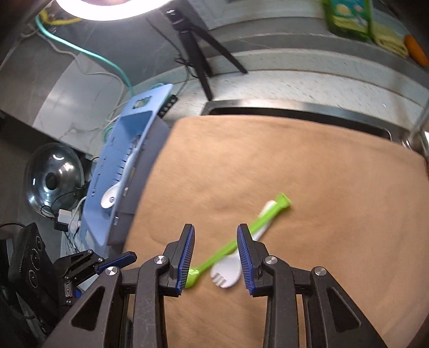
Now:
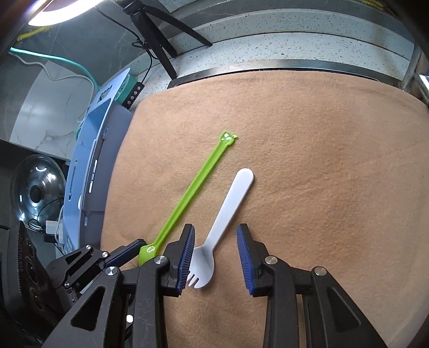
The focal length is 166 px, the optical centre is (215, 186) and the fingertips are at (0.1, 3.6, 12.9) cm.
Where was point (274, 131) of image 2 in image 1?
[298, 175]
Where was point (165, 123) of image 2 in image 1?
[207, 148]
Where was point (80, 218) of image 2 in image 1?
[112, 217]
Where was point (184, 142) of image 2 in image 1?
[224, 170]
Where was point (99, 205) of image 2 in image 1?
[130, 209]
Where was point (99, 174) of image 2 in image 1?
[134, 181]
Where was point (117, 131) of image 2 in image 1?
[155, 142]
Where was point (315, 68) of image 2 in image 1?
[336, 117]
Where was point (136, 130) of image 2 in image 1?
[176, 147]
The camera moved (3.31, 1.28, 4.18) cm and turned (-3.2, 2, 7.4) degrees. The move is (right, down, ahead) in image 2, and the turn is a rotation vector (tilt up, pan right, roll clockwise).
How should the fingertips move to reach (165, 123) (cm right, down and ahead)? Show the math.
Same point in image 1: (207, 148)
Lens distortion: too large to triangulate
Depth ≈ 18.5 cm
Right of the camera ≈ -6.1 cm
Down from the camera ≈ -7.6 cm
From the fingertips = (right, down, depth) − fingertips = (-6.1, -7.6, 18.5) − (0.1, 3.6, 12.9) = (-6.2, -11.2, 5.6) cm
Between the fingers? no
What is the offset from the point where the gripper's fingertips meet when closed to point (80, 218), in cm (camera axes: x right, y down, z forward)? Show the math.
Same point in image 1: (112, 217)
Lens distortion: too large to triangulate
Depth ≈ 18.3 cm
Right of the camera ≈ -20.0 cm
Down from the camera ≈ 4.8 cm
From the fingertips = (right, down, depth) − fingertips = (-20.0, 4.8, 18.3) − (0.1, 3.6, 12.9) = (-20.1, 1.2, 5.4) cm
Between the fingers? no
